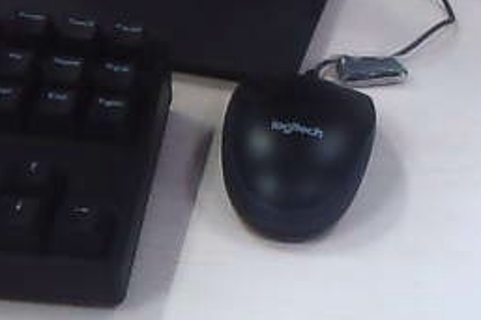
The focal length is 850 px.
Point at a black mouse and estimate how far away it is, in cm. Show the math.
Pixel: (296, 130)
Endpoints: (223, 133), (359, 179)
Span in the image = √((359 − 223)² + (179 − 133)²) = 144 px
Actual span ≈ 5.6 cm
Depth = focal length × actual span / span in the image = 850 × 5.6 / 144 = 33.1 cm
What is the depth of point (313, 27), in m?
0.455
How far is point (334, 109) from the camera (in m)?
0.343
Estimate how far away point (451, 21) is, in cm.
50.2
